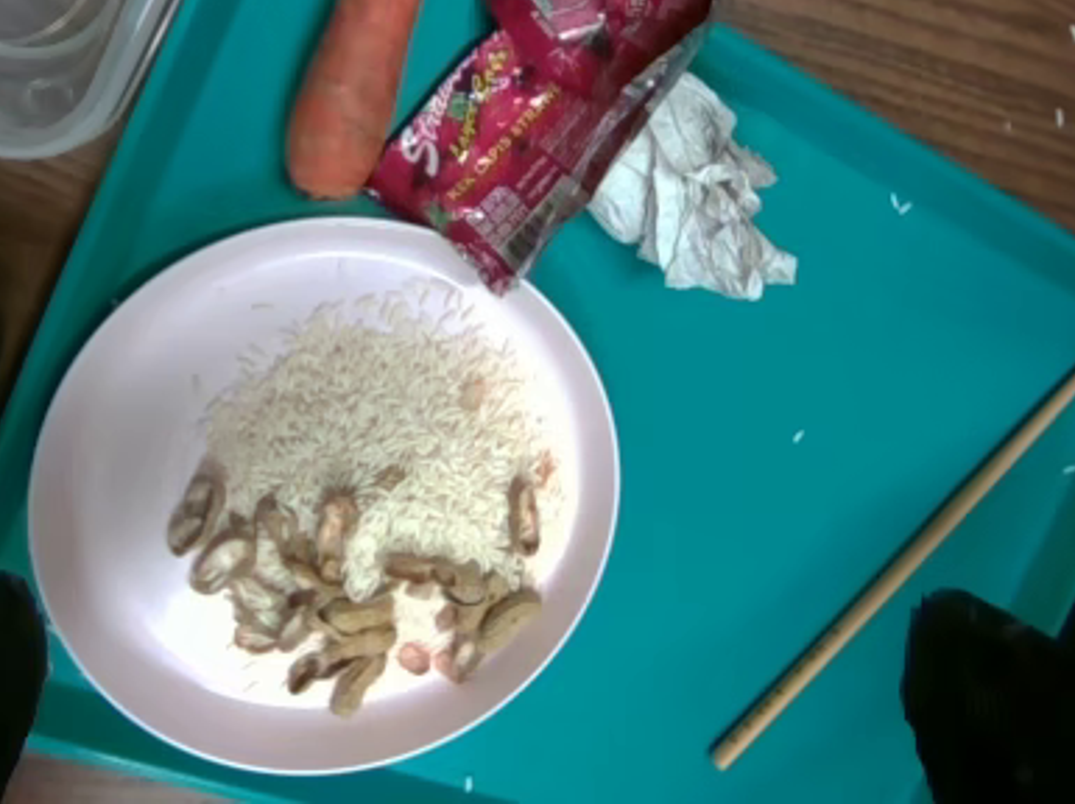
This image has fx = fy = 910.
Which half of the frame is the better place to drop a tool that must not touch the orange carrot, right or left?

Right.

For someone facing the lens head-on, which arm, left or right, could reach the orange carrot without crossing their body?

Right.

